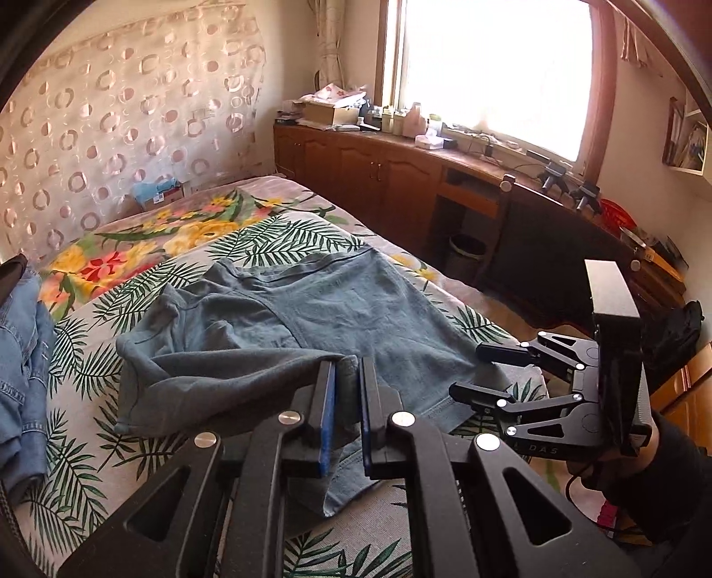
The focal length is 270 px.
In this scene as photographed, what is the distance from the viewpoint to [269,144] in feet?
6.174

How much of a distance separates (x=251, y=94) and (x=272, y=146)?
487 millimetres

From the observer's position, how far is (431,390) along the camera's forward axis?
9.04 inches

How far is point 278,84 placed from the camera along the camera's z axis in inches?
63.71

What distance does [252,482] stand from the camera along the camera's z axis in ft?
0.167

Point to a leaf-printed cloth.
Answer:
[89,378]

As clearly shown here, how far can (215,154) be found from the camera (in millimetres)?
1620

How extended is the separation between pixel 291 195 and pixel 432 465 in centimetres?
128.5

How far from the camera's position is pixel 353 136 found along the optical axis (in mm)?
1398

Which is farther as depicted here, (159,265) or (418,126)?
(418,126)

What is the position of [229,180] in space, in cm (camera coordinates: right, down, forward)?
(-89.7, -91.1, 180.1)

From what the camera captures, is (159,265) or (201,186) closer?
(159,265)

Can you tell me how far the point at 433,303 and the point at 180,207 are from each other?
128.4 cm

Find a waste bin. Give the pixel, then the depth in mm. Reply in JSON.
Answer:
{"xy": [465, 254], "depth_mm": 1253}

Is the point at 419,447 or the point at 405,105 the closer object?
the point at 419,447

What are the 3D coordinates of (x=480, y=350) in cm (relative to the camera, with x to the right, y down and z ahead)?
(12.8, 4.8, 24.5)

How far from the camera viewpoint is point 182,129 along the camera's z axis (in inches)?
53.72

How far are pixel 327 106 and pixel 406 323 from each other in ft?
5.677

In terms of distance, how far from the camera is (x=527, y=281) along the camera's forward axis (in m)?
0.683
